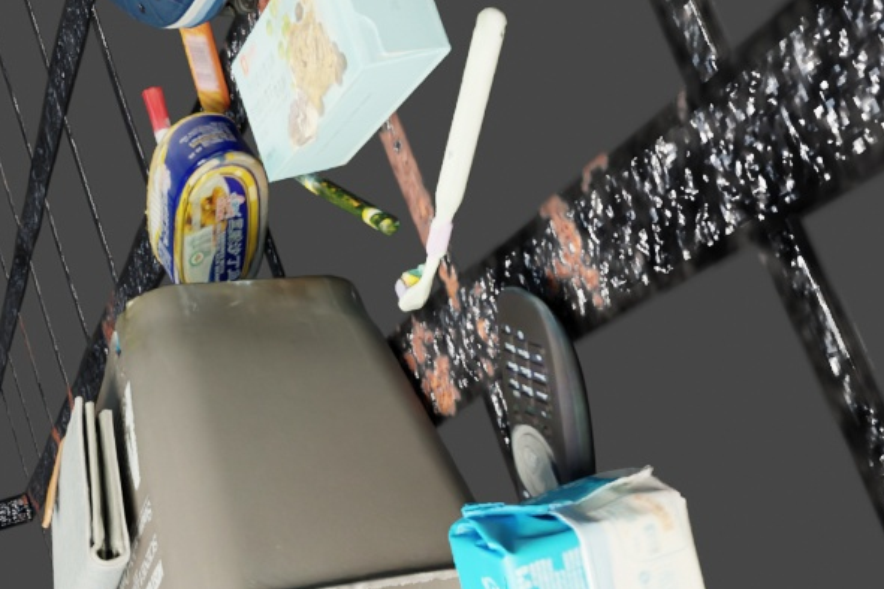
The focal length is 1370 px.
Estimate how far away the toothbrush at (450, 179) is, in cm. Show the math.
Opposite edges: (500, 9), (408, 312)
Physical size parallel to the image plane ≈ 15.3 cm
Size in pixels = √((500 − 408)² + (312 − 9)²) = 317 px
Depth = focal length × physical size ÷ size in pixels = 1370 × 15.3 ÷ 317 = 66.1 cm
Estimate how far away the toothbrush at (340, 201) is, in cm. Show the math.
Opposite edges: (298, 176), (397, 231)
Physical size parallel to the image plane ≈ 6.8 cm
Size in pixels = √((397 − 298)² + (231 − 176)²) = 113 px
Depth = focal length × physical size ÷ size in pixels = 1370 × 6.8 ÷ 113 = 82.4 cm
